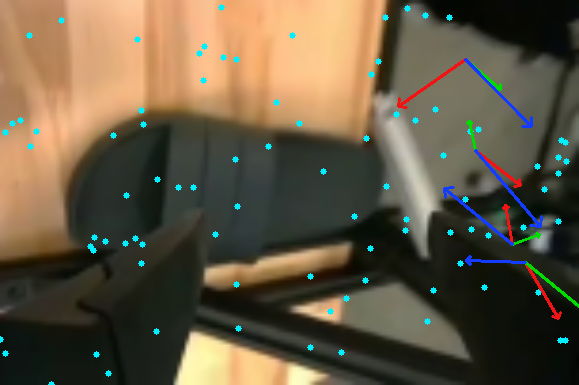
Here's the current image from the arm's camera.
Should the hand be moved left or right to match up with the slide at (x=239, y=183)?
left
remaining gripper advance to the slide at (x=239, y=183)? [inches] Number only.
6.4
